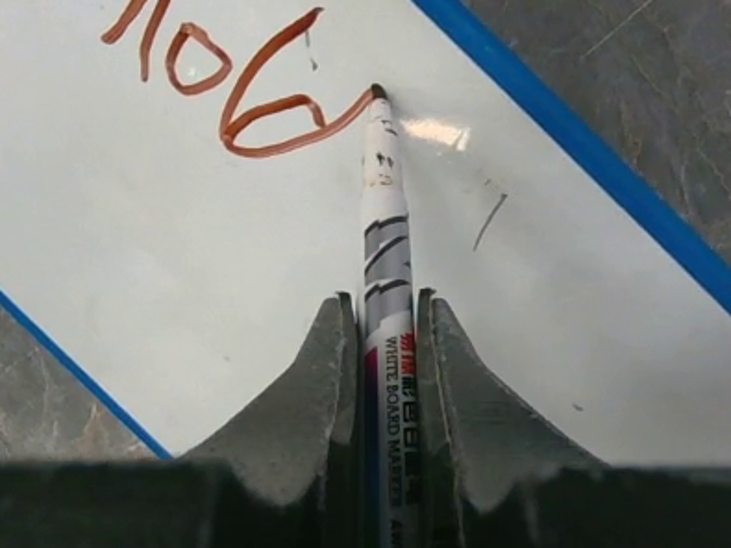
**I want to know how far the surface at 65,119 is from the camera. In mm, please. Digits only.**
237

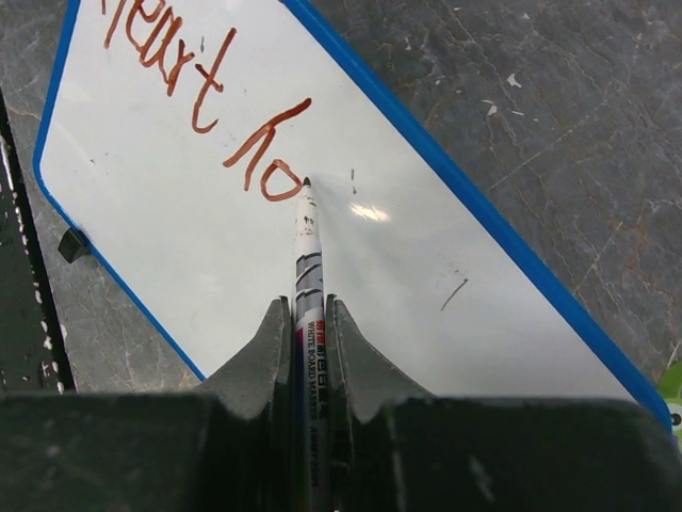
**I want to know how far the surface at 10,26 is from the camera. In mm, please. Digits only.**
316

